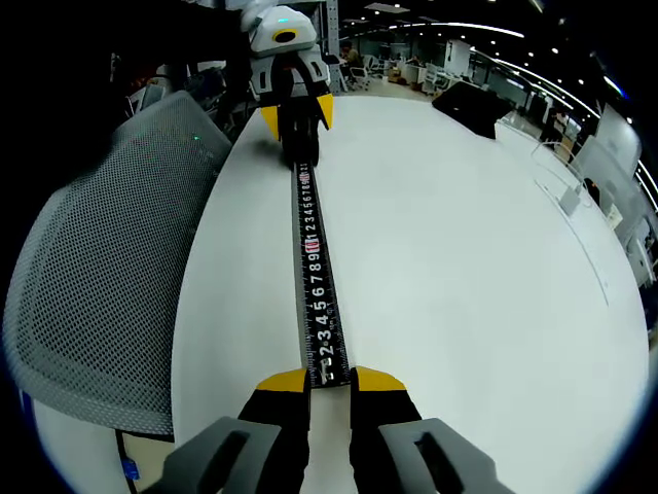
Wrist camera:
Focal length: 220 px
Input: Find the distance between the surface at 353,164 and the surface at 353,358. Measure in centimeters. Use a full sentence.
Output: In the real scene, the surface at 353,164 and the surface at 353,358 are separated by 22.5 cm, point to point.
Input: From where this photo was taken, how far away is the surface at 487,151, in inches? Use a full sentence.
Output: The surface at 487,151 sits 12.6 in from the camera.
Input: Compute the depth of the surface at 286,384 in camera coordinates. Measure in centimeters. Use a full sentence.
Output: The surface at 286,384 has a depth from the camera of 8.2 cm.
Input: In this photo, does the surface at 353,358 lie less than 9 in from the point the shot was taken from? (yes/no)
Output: Yes.
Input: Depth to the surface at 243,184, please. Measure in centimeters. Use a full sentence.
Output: The estimated depth of the surface at 243,184 from the camera is 24.0 cm.
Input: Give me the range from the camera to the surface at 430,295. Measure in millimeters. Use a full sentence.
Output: From the viewpoint of this photo, the surface at 430,295 is 153 mm away.
